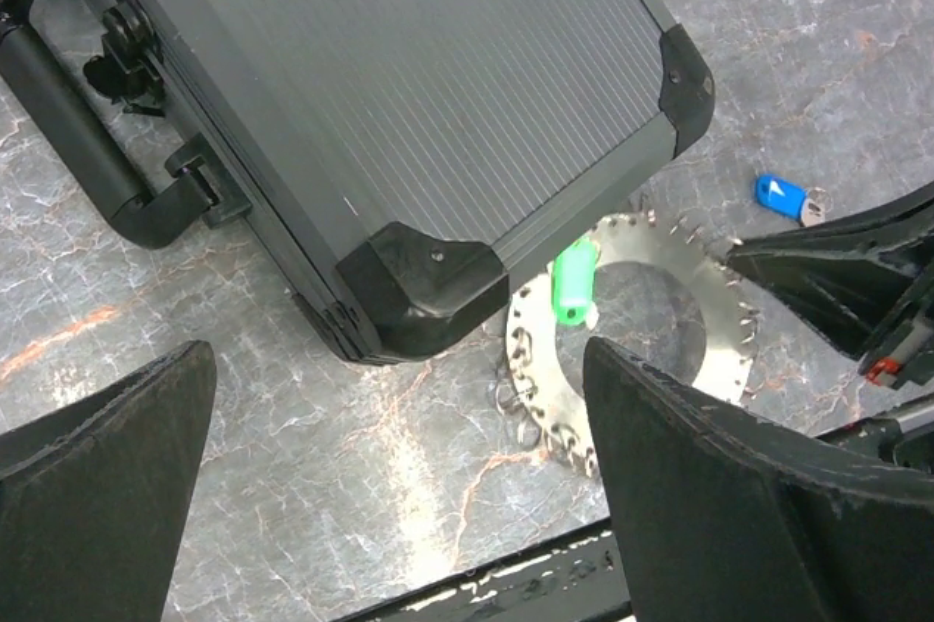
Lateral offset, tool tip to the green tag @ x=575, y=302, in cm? 9.5 to the right
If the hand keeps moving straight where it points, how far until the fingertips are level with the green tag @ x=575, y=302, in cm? 12.7
